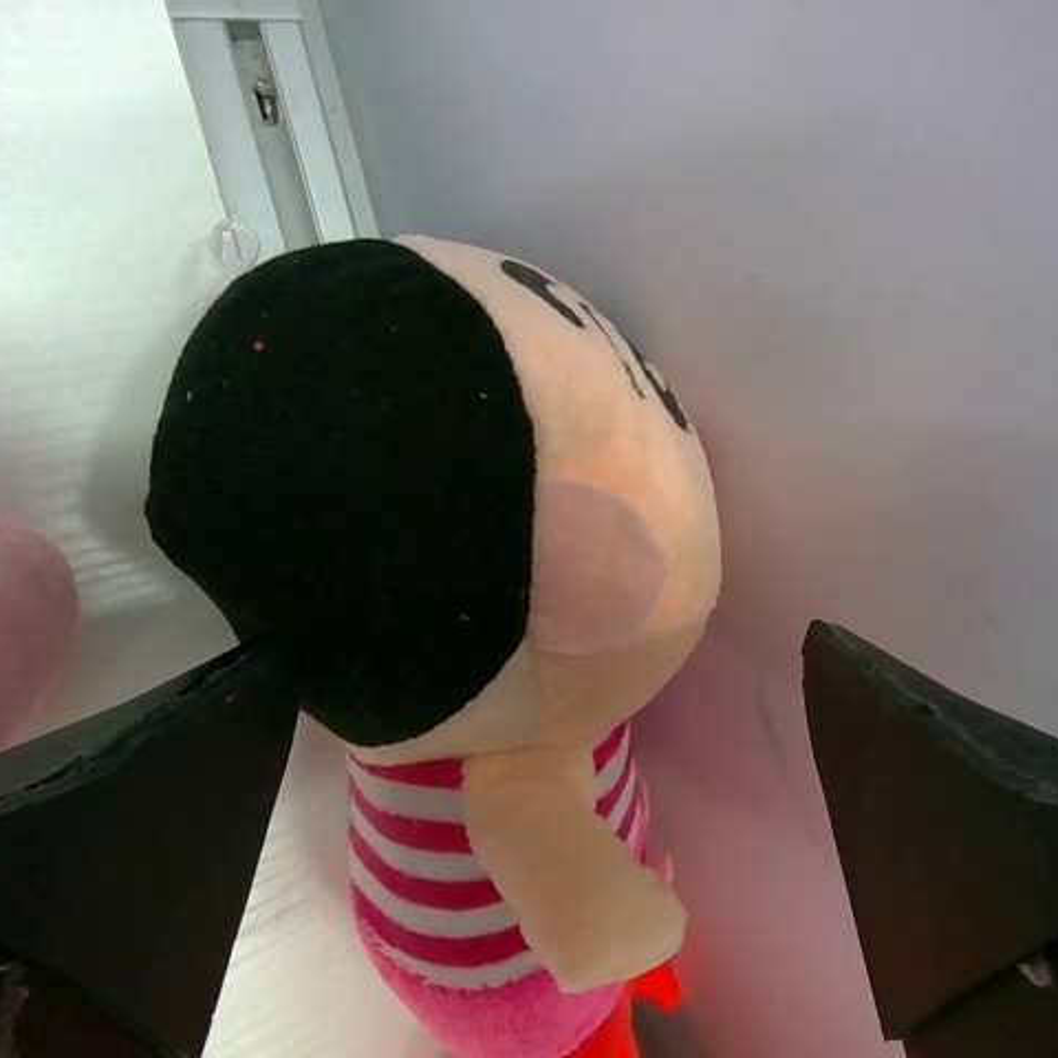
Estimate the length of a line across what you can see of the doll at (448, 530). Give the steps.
Actual span ≈ 14.1 cm
Edges: (303, 250), (669, 957)
Span in the image = √((669 - 303)² + (957 - 250)²) = 796 px
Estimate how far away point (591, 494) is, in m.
0.138
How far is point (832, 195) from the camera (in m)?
0.139
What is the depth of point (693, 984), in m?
0.249
